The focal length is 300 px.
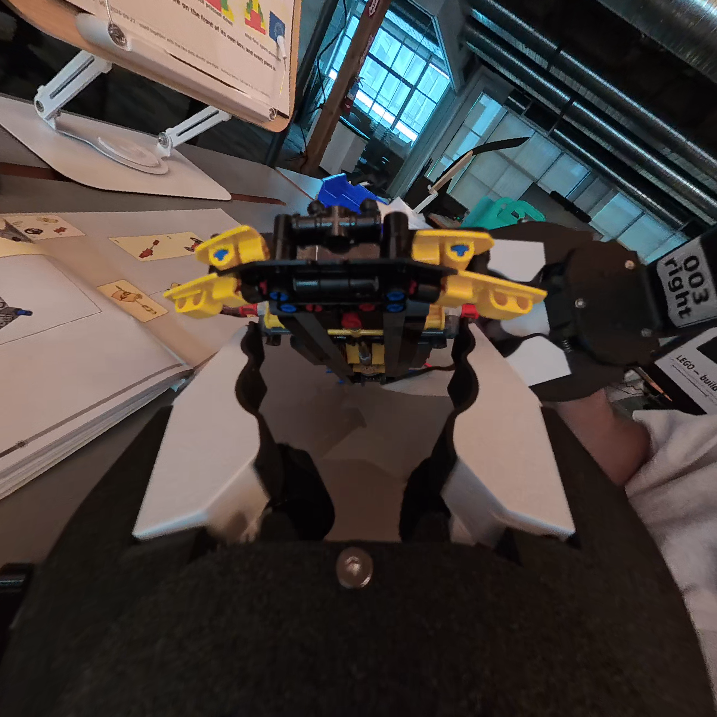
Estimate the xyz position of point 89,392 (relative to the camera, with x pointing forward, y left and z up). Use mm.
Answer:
(163, 146, -18)

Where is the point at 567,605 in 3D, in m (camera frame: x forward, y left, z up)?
(0.046, -0.032, -0.038)

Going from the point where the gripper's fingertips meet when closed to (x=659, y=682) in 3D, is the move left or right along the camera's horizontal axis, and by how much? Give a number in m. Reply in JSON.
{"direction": "right", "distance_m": 0.042}

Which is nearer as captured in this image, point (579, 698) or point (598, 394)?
point (579, 698)

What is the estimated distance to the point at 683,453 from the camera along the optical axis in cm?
28.9

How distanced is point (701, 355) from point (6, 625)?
0.969m

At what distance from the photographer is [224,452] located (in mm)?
74

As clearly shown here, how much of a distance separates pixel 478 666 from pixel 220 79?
0.485 m

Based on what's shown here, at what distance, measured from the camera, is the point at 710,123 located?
3.502 metres

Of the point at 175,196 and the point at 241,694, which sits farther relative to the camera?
the point at 175,196

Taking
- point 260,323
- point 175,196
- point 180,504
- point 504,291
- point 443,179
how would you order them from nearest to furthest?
point 180,504 < point 504,291 < point 260,323 < point 175,196 < point 443,179

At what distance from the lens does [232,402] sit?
0.089 meters

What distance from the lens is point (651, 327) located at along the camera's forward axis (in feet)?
0.557

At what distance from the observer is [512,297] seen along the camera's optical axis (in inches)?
3.52

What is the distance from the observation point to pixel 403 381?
15.8 centimetres

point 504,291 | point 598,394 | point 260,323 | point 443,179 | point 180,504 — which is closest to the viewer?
point 180,504

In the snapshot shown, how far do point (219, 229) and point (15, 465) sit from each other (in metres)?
0.334

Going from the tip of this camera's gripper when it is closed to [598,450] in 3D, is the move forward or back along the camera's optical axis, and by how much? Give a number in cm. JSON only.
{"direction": "forward", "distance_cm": 15.9}

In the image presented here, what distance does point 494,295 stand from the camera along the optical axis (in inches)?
3.48

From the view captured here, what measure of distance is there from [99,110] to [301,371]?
290.5 cm

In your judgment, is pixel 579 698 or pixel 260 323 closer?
pixel 579 698

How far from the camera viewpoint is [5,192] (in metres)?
0.244

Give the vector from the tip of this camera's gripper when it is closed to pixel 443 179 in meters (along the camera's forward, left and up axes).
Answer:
(1.257, -0.398, 0.824)

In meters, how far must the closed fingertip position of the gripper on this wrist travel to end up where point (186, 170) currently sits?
0.483

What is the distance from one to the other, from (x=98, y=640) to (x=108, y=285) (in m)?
0.260

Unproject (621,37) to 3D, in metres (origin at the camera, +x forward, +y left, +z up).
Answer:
(3.458, -3.028, 3.689)

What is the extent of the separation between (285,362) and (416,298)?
219 millimetres
